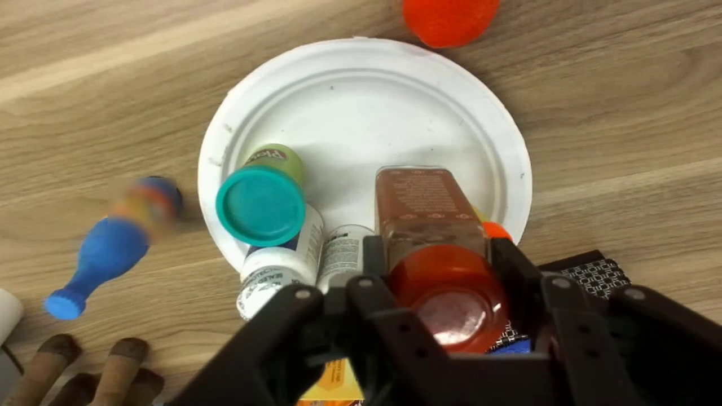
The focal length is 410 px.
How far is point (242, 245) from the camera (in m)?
0.30
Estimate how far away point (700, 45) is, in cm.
23.2
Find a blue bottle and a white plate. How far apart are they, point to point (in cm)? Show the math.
Blue bottle: pixel (141, 217), depth ≈ 25.5 cm
White plate: pixel (367, 102), depth ≈ 25.5 cm
Gap in the image plane ≈ 15.6 cm
Depth gap = 25.5 − 25.5 = 0.0 cm
Straight-line distance = √(gap in the image plane² + depth gap²) = √(15.6² + 0.0²) = 15.6 cm
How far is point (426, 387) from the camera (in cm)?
7.6
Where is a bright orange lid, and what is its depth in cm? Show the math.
Location: (444, 285)
Edge pixels: (412, 253), (499, 337)
Size in the image = √((499 − 412)² + (337 − 253)²) = 121 px
Real size ≈ 4.1 cm
Depth = focal length × real size ÷ size in the image = 410 × 4.1 ÷ 121 = 13.9 cm
